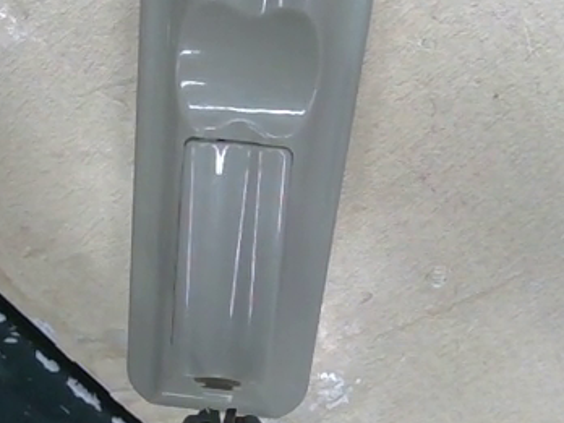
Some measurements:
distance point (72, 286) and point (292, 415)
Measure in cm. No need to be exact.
About 8 centimeters
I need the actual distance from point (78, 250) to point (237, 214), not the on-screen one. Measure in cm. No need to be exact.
About 6 centimeters
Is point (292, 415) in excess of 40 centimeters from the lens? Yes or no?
No
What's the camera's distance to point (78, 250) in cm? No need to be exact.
About 19 centimeters
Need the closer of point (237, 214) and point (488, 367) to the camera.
Point (237, 214)
